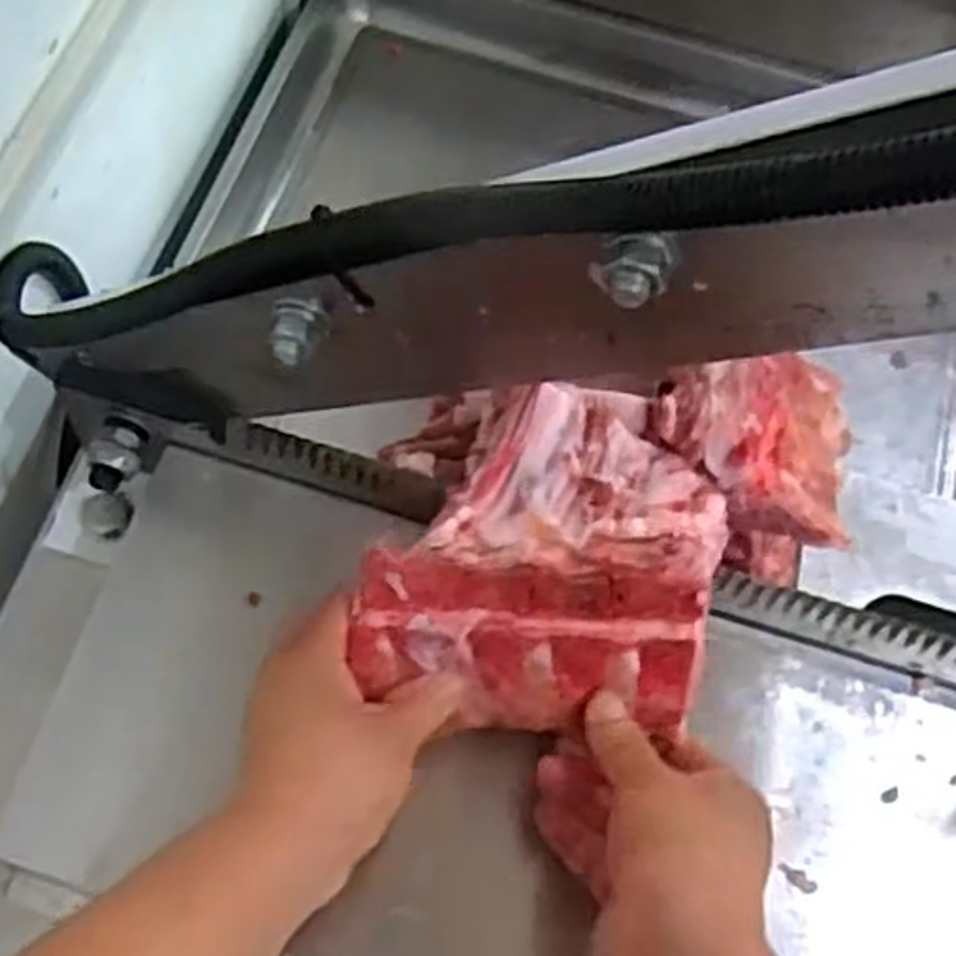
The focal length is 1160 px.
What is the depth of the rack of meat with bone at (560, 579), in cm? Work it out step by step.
Edges: (364, 560), (720, 558)
Real size ≈ 15.2 cm
Size in the image = √((720 − 364)² + (560 − 558)²) = 356 px
Depth = focal length × real size ÷ size in the image = 1160 × 15.2 ÷ 356 = 49.5 cm
